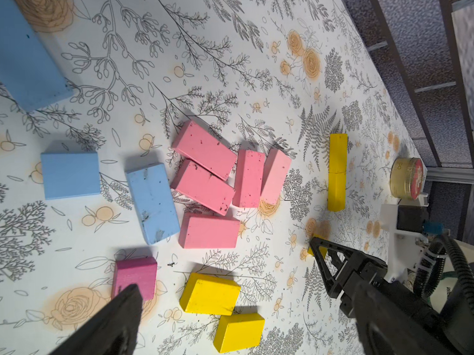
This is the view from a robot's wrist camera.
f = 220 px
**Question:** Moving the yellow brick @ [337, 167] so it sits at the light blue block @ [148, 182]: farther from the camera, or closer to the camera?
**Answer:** Closer.

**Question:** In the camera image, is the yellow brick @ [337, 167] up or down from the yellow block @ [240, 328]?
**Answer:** Up.

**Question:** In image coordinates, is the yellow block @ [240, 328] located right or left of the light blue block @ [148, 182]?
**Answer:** Right.

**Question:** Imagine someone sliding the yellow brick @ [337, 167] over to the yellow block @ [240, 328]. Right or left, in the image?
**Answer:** Left.

